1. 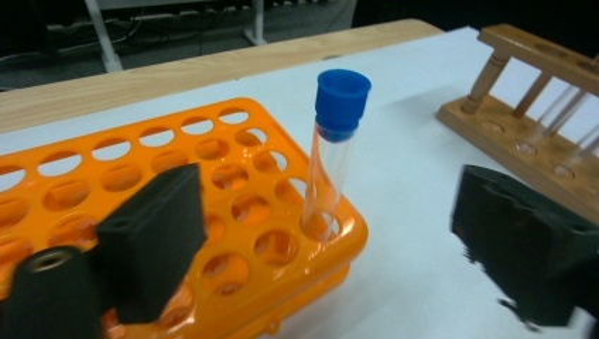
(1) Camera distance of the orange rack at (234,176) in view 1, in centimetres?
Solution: The depth is 15.4 cm.
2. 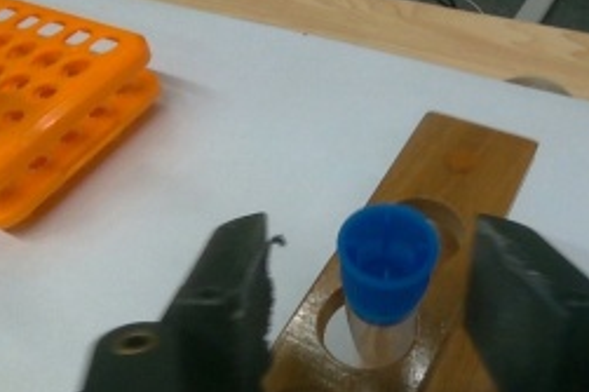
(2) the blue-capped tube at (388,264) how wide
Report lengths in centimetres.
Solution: Just about 1.4 cm.
